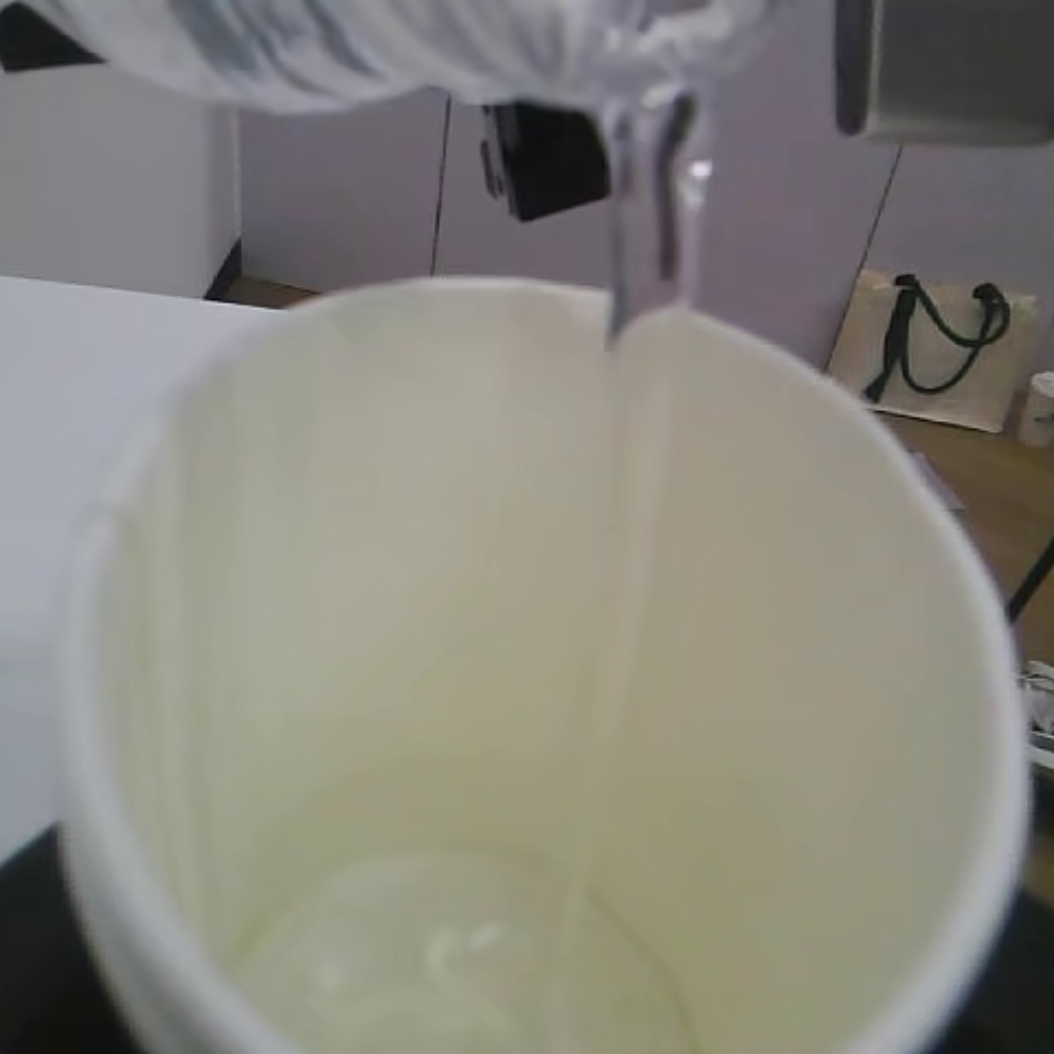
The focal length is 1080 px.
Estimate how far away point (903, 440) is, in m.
2.127
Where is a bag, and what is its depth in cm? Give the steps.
Location: (934, 352)
Edge pixels: (842, 330), (1023, 364)
Size in the image = sqrt((1023 - 842)^2 + (364 - 330)^2) = 184 px
True size: about 35.5 cm
Depth = focal length * true size / size in the image = 1080 * 35.5 / 184 = 208.4 cm
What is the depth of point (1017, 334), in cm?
212.4
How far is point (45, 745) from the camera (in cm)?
27.2
